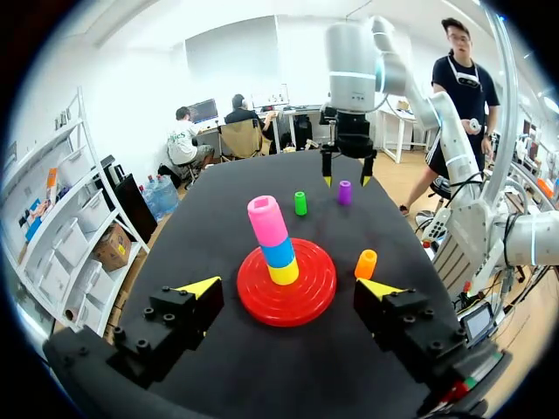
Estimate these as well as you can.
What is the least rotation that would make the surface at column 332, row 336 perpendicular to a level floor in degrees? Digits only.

90

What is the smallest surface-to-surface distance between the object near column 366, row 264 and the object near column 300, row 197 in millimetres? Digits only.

195

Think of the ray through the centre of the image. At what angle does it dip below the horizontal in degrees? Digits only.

36

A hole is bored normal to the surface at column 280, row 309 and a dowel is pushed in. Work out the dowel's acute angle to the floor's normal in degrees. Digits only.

4

